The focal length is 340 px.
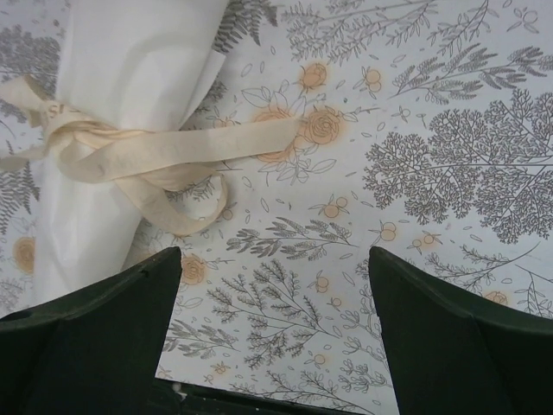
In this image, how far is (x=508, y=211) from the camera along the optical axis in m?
0.243

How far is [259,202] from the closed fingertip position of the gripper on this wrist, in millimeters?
140

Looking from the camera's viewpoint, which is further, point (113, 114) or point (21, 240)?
point (21, 240)

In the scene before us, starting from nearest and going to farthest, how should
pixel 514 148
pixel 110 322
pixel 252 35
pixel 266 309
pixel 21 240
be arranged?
pixel 110 322 < pixel 514 148 < pixel 252 35 < pixel 266 309 < pixel 21 240

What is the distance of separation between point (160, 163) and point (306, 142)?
0.369ft

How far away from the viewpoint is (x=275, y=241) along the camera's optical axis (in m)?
0.288

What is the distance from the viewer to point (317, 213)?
0.906ft

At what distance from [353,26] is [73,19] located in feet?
0.661

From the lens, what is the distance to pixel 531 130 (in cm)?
23.4

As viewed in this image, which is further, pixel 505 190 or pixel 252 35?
pixel 252 35

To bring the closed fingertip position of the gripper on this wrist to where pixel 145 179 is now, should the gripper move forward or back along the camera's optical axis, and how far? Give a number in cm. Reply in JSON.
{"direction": "forward", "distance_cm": 9.6}

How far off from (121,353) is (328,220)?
0.203m

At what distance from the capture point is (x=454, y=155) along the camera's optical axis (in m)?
0.247

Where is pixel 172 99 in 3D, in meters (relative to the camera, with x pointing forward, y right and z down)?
(0.241, -0.074, -0.079)

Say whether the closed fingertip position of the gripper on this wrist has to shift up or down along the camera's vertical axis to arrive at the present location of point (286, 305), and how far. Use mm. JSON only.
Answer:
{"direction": "down", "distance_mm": 62}

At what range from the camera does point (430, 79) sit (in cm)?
24.4

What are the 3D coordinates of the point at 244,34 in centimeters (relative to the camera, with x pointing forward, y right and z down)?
(27.2, -2.6, -14.3)

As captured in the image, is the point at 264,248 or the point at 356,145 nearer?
the point at 356,145

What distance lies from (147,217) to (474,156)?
0.808ft

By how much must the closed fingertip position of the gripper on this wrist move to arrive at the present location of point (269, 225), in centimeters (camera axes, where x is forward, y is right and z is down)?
(13.8, -0.5, -0.7)

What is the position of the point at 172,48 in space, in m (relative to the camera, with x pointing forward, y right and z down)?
(0.226, -0.070, -0.109)

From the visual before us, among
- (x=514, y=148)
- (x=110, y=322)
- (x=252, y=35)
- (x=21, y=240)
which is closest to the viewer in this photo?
(x=110, y=322)

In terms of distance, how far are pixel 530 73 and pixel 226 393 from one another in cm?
35.8

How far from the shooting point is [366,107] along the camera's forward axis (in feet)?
0.843

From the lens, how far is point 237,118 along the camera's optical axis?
0.282m

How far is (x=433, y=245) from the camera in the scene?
25.8cm

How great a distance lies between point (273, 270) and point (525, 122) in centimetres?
21.7
